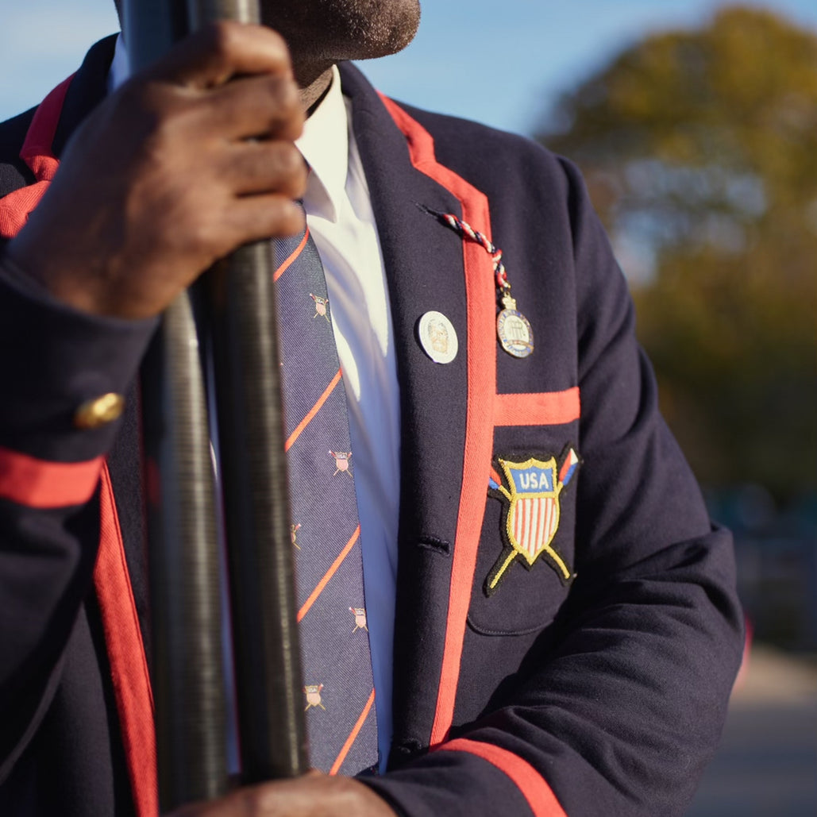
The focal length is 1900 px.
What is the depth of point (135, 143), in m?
0.772
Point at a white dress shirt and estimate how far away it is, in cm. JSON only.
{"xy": [360, 356], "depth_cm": 102.1}
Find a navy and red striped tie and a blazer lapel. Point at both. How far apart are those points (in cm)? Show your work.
Navy and red striped tie: at (323, 518), depth ≈ 98.0 cm
Blazer lapel: at (420, 403), depth ≈ 99.7 cm
Offset across the image ≈ 7.8 cm
Depth offset = 99.7 - 98.0 = 1.7 cm
Straight-line distance = √(offset across the image² + depth offset²) = √(7.8² + 1.7²) = 8.0 cm
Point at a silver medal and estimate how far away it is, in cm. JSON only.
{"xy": [514, 330], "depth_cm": 105.1}
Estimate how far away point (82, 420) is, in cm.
78.8
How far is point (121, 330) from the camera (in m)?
0.774
